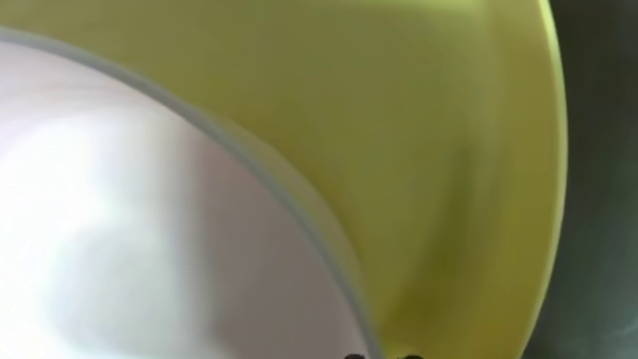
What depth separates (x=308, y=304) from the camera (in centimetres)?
11.4

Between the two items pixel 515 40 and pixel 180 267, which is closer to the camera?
pixel 515 40

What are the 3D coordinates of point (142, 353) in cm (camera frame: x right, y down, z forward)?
(-4.3, 4.3, 13.0)

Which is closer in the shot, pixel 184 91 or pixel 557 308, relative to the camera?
pixel 557 308

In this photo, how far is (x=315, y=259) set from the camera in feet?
0.369

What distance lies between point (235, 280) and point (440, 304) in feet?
0.153

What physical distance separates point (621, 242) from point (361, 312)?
55 mm

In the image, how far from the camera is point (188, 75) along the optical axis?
0.413 feet

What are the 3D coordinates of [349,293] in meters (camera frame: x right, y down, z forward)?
(0.007, 0.024, 0.108)

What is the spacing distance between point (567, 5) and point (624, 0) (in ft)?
0.035

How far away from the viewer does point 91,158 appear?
0.413 ft

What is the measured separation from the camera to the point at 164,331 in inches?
5.00

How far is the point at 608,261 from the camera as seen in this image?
100 millimetres

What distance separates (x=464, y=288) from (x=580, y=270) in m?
0.024

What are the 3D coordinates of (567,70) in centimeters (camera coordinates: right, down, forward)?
(5.0, -2.2, 10.0)

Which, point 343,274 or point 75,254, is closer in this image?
point 343,274

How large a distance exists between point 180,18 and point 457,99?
2.60 inches

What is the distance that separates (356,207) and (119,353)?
0.070 m

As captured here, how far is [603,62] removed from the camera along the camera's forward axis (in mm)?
97

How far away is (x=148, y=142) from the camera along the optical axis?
0.403 feet

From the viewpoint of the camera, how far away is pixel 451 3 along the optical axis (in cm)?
10.1
